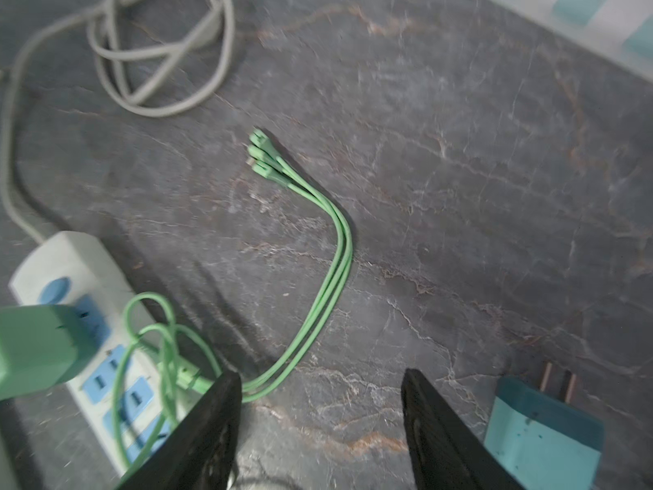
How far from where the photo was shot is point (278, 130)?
217 mm

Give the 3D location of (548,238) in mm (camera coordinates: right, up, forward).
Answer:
(145, 4, 182)

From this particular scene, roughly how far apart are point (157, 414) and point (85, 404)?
0.050m

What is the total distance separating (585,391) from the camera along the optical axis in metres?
0.167

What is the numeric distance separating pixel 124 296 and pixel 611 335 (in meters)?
0.314

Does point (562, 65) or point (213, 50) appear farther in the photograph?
point (213, 50)

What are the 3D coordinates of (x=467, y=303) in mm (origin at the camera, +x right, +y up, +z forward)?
(91, -35, 181)

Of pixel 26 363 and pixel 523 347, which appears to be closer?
pixel 26 363

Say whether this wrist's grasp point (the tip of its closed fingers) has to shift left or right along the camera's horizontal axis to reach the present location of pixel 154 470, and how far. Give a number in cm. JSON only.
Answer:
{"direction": "left", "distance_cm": 3.1}

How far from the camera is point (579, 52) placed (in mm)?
200

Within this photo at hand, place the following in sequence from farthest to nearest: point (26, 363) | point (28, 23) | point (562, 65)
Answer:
1. point (28, 23)
2. point (562, 65)
3. point (26, 363)

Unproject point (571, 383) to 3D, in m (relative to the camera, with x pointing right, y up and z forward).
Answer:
(0.145, -0.076, 0.168)

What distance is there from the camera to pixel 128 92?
235 mm

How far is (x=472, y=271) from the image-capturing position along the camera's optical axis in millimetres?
184

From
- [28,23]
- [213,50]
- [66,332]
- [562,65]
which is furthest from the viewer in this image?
[28,23]

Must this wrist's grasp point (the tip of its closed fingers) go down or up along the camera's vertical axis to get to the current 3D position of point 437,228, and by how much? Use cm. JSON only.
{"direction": "up", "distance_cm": 5.8}

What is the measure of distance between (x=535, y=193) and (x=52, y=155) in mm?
395

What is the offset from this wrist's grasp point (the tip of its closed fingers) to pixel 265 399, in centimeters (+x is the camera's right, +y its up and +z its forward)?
(-3.8, -4.9, 8.9)

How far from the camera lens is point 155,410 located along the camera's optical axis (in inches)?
6.46

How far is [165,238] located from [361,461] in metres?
0.200

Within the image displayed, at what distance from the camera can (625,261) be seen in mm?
175

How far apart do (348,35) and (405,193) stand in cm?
13.8

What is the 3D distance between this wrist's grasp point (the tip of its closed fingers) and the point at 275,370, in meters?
0.091

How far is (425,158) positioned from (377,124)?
0.044 meters

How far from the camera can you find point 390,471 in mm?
171

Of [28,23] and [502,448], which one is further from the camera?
[28,23]

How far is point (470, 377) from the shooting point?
0.174 metres
